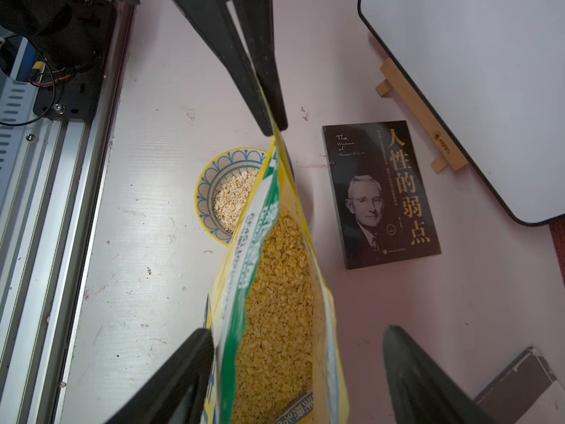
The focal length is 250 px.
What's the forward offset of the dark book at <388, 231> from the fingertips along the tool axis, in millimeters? 246 mm
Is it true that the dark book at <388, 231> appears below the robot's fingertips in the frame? no
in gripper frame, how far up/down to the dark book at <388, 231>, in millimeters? 111 mm down
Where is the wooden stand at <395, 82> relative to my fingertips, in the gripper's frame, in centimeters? 15.4 cm right; 7.0 cm up; 36.4 cm forward
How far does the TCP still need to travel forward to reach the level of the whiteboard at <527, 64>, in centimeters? 27.4 cm
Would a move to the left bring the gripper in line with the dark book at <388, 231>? no
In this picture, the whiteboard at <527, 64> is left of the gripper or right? right
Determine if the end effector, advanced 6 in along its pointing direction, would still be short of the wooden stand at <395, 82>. yes
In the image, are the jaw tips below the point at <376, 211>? yes
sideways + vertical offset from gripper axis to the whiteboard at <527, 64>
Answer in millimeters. 277 mm right; 93 mm up
